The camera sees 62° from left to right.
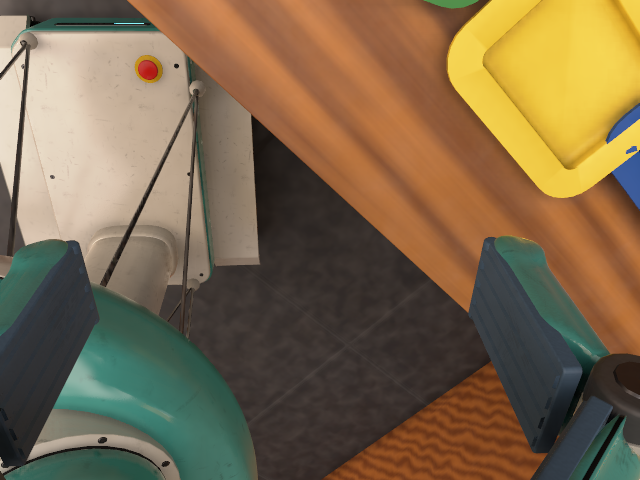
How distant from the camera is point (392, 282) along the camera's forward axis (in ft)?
4.84

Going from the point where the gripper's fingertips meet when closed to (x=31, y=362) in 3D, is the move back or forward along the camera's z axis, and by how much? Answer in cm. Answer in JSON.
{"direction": "back", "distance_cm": 3.2}

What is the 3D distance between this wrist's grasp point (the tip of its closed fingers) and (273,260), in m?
1.28

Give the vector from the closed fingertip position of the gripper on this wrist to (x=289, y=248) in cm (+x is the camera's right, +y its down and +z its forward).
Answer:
(-7.1, 1.3, 126.1)

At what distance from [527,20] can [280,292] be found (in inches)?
43.19

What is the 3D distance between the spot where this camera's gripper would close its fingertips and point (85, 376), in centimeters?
27.9

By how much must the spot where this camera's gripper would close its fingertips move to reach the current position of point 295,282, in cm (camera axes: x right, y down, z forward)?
(-5.8, 10.6, 131.6)

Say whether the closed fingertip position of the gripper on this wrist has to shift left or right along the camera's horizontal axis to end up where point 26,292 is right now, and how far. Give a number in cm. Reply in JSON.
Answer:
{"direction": "left", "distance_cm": 5.1}

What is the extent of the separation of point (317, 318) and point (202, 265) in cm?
47.6

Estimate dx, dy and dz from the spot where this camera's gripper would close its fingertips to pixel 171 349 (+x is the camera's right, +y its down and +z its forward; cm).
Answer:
(-10.4, 7.4, 27.0)

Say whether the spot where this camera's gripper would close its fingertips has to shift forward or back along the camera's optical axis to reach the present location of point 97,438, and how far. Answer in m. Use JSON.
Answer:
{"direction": "forward", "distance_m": 0.218}

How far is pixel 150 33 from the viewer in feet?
2.98

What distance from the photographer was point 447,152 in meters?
0.52

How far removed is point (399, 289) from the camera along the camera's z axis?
4.889ft

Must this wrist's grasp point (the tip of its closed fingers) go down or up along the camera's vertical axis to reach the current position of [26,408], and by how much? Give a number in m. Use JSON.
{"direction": "down", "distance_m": 0.023}

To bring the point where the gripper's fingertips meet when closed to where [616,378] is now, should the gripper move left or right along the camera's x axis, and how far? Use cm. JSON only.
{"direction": "right", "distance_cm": 5.9}

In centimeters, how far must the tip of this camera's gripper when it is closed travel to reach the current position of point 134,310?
30.3

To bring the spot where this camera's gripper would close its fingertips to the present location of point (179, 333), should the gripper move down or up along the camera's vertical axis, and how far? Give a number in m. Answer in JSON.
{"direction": "down", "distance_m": 0.066}

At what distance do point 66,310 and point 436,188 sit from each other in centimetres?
45.6

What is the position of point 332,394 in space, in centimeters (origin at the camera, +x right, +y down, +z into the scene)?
(3.9, 48.1, 167.4)
